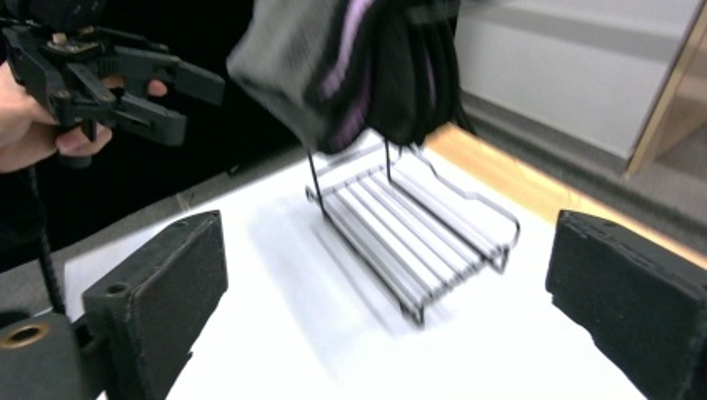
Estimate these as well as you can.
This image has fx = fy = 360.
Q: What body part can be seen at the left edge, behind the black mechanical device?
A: A person's hand
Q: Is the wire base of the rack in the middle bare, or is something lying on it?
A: It is bare
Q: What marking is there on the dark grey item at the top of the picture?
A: Purple stripes
Q: How far is the rack at (417, 242) from where the picture was taken (millimetres)?
A: 417 mm
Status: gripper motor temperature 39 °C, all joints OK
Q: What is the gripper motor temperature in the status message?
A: The gripper motor temperature is 39 °C.
Q: Tell me the distance from the viewpoint to point (89, 267). [millimetres]
A: 445 mm
Q: Does point (504, 322) sit beyond the 700 mm mark from the camera?
A: nope
